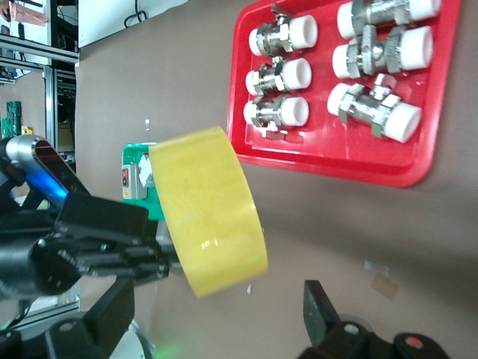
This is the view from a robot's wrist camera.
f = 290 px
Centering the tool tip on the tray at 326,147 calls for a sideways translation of 14 centimeters right.
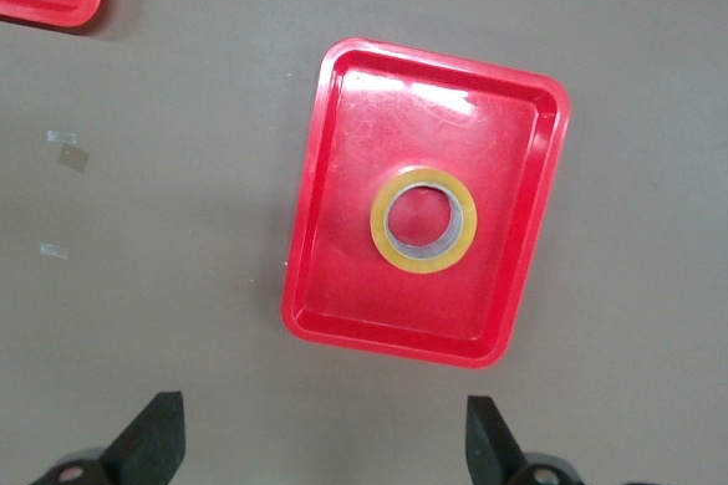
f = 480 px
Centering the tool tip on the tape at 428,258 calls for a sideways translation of 9 centimeters right.
